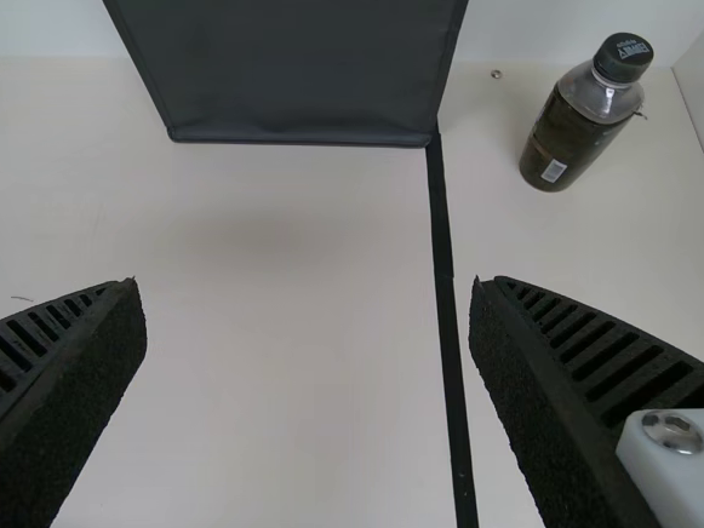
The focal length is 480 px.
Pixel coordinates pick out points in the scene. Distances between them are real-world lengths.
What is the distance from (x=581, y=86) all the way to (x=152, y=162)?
1.430 feet

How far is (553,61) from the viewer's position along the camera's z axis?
1.963ft

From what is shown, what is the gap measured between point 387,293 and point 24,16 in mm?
525

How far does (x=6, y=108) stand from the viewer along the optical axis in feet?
1.803

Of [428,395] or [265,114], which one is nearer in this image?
[428,395]

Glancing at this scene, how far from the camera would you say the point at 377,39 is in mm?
413

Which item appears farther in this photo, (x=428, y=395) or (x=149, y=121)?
(x=149, y=121)

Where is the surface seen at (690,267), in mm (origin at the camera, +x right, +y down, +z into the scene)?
(342, 3, 484)

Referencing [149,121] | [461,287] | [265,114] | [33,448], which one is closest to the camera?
[33,448]

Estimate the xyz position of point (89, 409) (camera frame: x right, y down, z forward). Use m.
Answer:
(-0.048, 0.027, 0.086)

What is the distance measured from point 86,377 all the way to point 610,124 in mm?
448

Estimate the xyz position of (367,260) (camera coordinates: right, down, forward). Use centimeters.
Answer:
(1.6, -0.3, 47.8)

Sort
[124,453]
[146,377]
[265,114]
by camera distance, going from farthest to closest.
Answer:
[265,114] > [146,377] > [124,453]

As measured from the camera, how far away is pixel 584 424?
0.070 metres

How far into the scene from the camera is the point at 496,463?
0.401m

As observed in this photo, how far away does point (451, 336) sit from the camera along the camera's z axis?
44.7cm

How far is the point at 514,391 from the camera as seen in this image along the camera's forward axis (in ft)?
0.294

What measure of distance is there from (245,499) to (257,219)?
26.3 cm

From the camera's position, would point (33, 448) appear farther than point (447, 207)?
No

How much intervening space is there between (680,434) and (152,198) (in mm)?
519

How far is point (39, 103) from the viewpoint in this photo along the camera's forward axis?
554 mm

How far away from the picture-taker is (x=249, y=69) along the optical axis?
44.5 cm

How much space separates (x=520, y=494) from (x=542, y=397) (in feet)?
1.218
